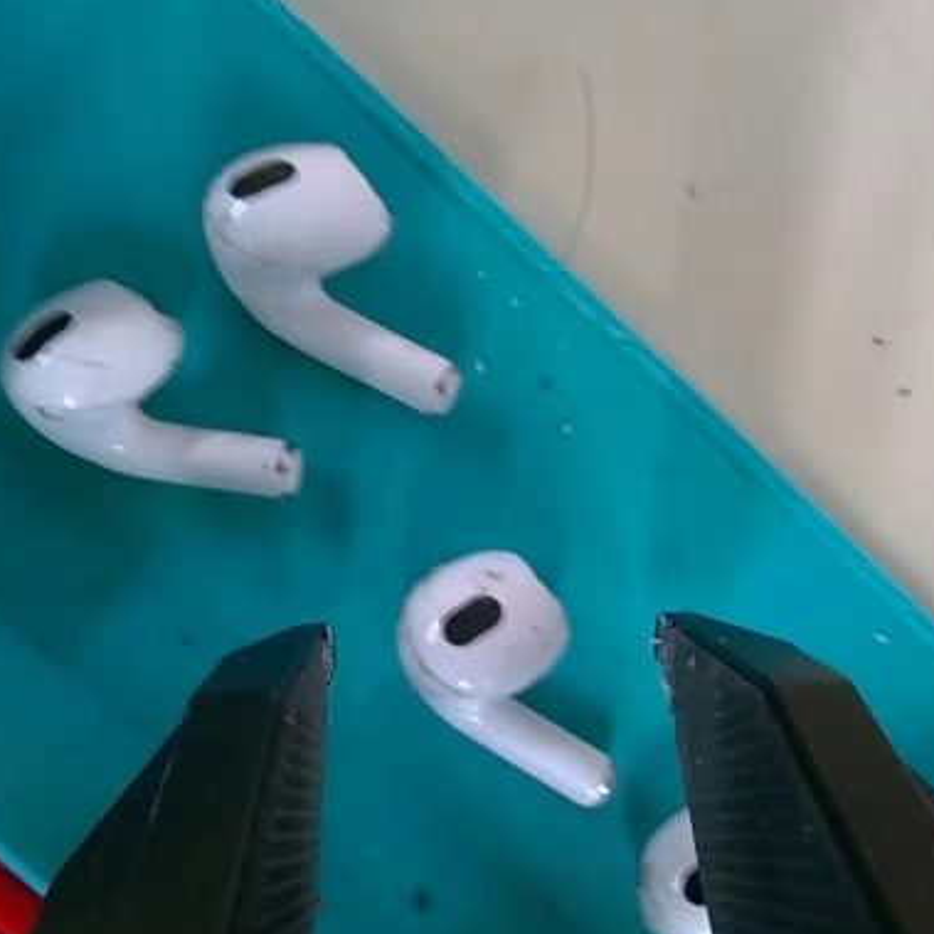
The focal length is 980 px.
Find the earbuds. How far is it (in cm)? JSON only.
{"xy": [494, 656], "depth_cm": 10.8}
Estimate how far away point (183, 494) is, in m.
0.12
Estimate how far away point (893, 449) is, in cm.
12.7
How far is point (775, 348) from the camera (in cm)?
12.7
